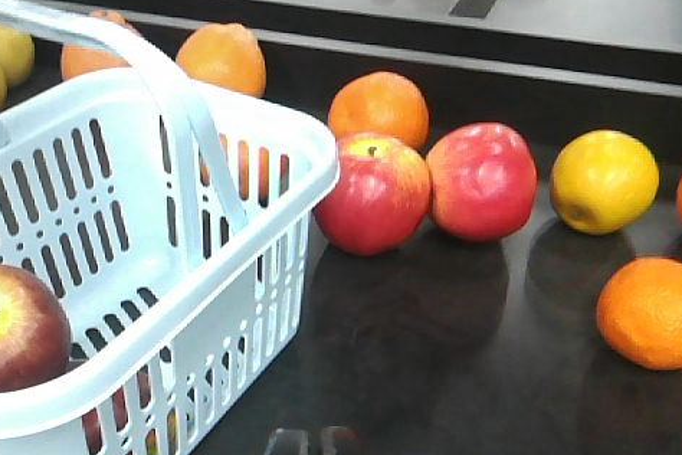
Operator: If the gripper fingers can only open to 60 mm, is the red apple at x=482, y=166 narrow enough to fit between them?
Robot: no
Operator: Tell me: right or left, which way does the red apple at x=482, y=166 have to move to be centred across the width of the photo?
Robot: left
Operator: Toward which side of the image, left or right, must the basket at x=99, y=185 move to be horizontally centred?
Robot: right
